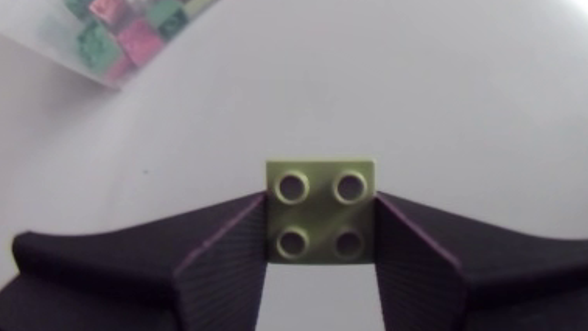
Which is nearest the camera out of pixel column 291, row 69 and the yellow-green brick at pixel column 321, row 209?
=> the yellow-green brick at pixel column 321, row 209
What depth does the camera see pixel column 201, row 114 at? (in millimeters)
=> about 285 millimeters
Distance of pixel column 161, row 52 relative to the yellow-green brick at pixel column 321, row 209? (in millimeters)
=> about 261 millimeters
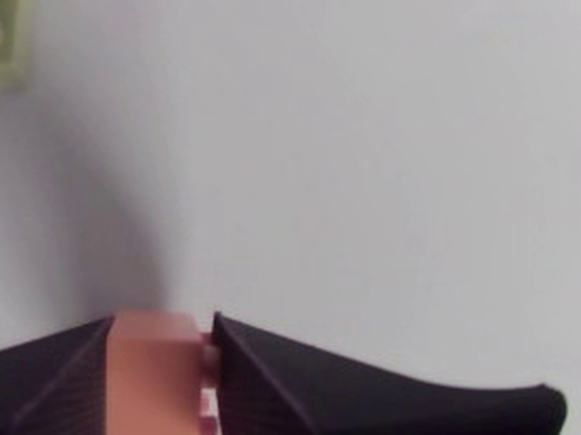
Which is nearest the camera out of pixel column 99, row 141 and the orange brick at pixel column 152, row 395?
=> the orange brick at pixel column 152, row 395
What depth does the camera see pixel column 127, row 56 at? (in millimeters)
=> about 123 millimeters
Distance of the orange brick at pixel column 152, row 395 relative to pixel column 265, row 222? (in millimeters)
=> about 58 millimeters
